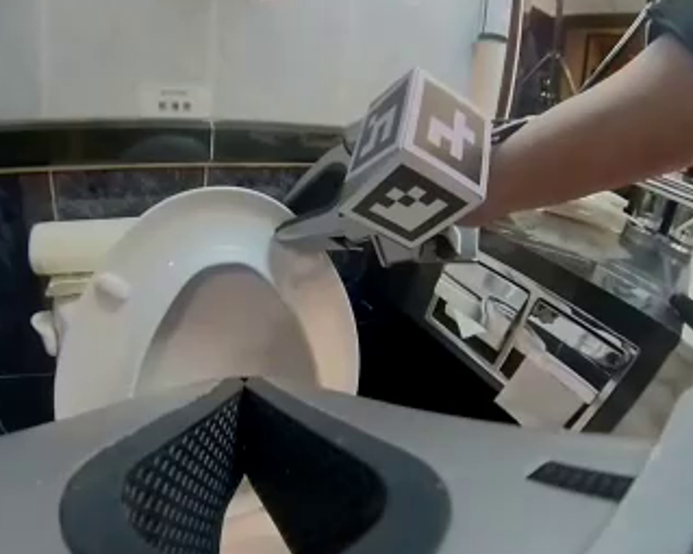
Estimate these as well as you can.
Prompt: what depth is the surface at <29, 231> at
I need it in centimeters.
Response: 32.5 centimeters

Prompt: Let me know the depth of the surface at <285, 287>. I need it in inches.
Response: 13.4 inches

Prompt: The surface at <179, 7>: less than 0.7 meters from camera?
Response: yes

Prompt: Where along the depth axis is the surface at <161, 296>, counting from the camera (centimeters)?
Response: 26.2 centimeters

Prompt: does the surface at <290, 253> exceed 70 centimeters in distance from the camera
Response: no

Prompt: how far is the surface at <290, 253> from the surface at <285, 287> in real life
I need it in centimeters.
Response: 3.7 centimeters

